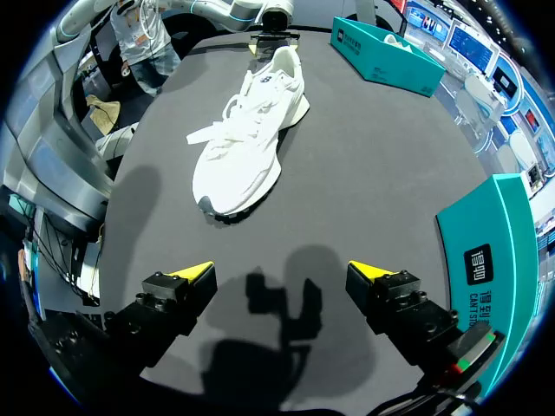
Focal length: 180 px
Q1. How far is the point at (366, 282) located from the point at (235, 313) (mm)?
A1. 175mm.

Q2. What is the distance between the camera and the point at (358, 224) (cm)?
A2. 23.6cm.

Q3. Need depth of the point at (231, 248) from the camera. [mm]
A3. 222mm.

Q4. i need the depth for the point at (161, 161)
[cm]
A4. 28.1cm.

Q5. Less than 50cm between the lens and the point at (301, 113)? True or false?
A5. True.

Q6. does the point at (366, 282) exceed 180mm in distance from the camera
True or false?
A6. False.

